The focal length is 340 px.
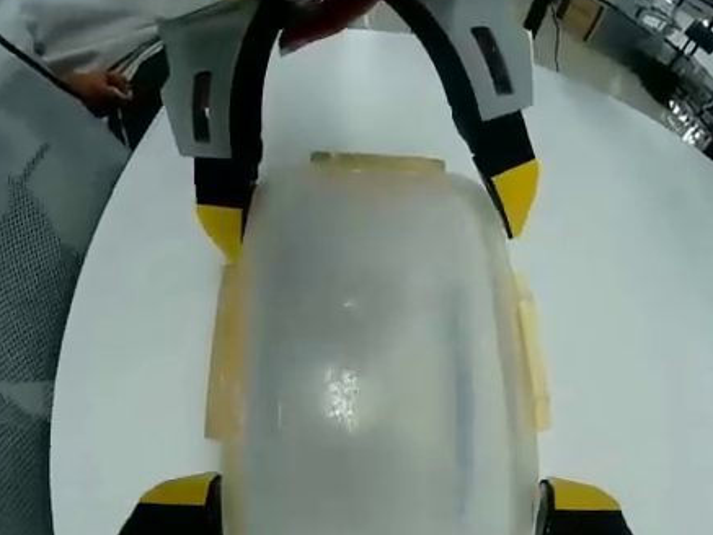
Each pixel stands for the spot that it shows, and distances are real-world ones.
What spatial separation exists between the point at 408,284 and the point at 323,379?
6.1 cm

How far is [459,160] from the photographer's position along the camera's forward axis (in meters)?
0.267

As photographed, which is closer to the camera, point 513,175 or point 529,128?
point 513,175

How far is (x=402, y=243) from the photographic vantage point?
175mm

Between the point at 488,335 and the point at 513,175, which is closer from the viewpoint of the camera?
the point at 513,175

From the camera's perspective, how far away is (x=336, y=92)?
304 mm

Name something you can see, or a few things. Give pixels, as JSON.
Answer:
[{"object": "side latch", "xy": [526, 356]}]

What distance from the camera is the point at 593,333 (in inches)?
7.86

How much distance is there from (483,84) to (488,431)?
142 millimetres

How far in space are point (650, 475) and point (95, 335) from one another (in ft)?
1.326

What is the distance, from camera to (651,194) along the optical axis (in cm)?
29.6

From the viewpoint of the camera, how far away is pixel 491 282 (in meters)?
0.168

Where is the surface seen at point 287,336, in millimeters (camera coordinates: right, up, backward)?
(-32, -31, -154)

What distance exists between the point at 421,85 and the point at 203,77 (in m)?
0.283

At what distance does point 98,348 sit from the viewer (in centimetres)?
17.2

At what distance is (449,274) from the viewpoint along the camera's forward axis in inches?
6.63

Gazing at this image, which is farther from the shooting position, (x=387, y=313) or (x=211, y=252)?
(x=211, y=252)

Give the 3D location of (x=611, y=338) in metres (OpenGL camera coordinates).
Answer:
(0.187, -0.046, -0.199)
